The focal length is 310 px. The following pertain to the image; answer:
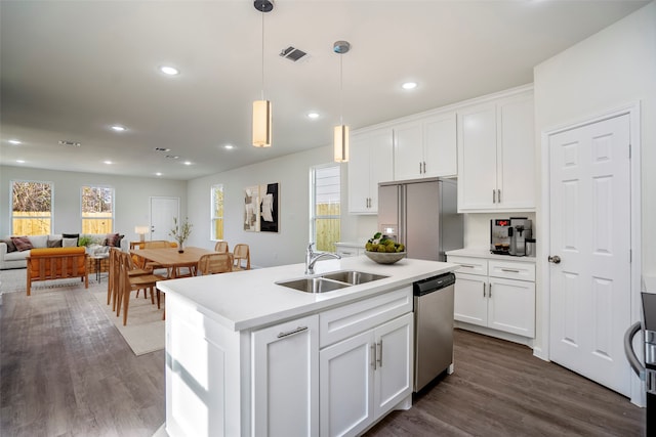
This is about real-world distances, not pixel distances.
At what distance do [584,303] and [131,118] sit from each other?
5406 mm

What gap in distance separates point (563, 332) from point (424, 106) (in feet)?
8.93

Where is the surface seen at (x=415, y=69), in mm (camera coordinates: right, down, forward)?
(805, -1375, 2875)

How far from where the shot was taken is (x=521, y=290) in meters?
3.09

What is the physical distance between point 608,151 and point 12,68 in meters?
5.04

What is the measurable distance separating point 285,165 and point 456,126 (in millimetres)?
3869

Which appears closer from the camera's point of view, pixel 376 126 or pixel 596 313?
pixel 596 313

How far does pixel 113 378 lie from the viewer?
8.12ft

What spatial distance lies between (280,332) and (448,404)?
1.55 m

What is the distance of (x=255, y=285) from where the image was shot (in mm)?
1767

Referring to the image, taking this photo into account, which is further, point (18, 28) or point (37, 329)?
point (37, 329)

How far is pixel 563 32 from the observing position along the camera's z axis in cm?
234

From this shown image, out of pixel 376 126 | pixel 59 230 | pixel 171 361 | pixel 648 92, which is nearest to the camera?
pixel 171 361

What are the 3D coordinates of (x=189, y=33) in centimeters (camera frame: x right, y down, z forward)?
(-103, -138, 232)

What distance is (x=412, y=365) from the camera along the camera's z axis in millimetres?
2105

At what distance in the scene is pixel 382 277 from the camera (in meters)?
2.07

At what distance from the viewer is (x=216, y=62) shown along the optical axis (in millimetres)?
2758

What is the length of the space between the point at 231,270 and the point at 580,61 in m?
4.25

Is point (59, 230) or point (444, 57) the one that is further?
point (59, 230)

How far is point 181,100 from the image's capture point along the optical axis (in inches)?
143

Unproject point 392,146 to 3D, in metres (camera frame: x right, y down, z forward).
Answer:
(0.89, -0.99, 4.33)

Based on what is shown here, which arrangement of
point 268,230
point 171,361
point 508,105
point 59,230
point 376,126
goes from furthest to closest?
1. point 59,230
2. point 268,230
3. point 376,126
4. point 508,105
5. point 171,361

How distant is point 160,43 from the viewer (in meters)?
2.46
